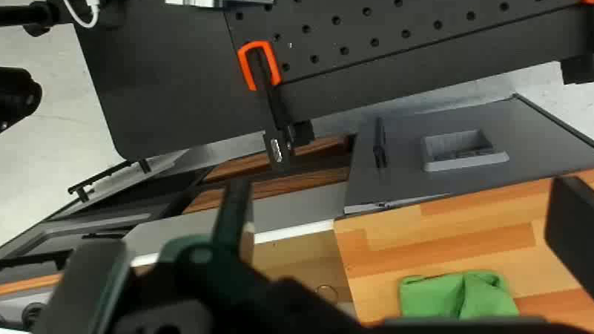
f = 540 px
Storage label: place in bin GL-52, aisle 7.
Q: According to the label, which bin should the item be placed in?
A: Bin GL-52
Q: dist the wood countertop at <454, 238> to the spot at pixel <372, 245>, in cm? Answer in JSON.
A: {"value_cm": 9.5}
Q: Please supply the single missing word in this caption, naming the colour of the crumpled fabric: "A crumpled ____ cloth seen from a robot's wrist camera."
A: Green
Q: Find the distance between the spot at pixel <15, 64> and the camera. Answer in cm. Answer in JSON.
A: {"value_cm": 128.9}
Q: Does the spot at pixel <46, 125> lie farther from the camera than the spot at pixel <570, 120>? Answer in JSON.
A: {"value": true}
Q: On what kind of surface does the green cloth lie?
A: A wooden surface
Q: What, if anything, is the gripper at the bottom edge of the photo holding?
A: The gripper does not appear to be holding anything.
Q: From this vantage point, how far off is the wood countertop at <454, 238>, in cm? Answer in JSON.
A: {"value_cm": 62.3}
